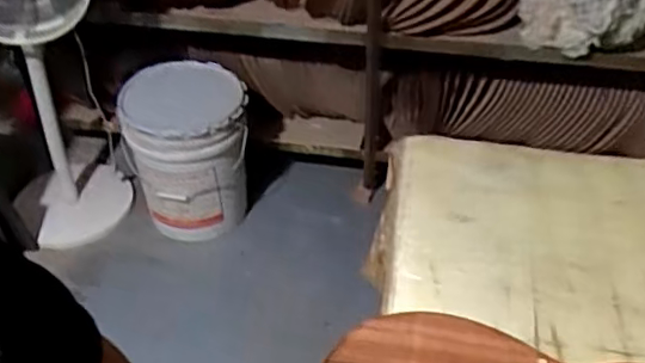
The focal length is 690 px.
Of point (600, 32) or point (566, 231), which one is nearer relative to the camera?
point (566, 231)

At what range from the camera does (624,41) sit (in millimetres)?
1469

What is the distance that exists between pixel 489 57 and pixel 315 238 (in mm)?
676

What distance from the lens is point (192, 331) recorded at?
1810 millimetres

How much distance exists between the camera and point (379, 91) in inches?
75.11

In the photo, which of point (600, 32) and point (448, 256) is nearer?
point (448, 256)

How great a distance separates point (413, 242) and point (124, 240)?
1.430 metres

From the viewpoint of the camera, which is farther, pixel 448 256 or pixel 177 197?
pixel 177 197

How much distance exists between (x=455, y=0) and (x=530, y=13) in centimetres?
18.5

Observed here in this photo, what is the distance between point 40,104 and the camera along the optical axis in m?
1.877

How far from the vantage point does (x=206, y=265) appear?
1.881 meters

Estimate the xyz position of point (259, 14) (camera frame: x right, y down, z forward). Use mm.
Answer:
(-179, -475, 1969)

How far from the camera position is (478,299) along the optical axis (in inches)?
27.36

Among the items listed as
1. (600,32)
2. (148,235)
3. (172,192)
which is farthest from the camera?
(148,235)

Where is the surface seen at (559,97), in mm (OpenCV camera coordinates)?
(586, -208, 1693)

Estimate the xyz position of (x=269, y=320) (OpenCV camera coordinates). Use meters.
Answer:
(-0.138, 0.360, 1.780)

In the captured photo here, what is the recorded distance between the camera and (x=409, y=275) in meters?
0.722

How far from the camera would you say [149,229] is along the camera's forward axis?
1971 mm

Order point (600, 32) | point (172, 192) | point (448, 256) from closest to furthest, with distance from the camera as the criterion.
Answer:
point (448, 256), point (600, 32), point (172, 192)

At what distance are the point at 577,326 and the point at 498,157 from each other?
0.866ft

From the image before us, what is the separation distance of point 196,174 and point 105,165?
1.831ft

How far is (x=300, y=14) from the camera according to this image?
6.173 ft

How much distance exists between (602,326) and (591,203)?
0.180m
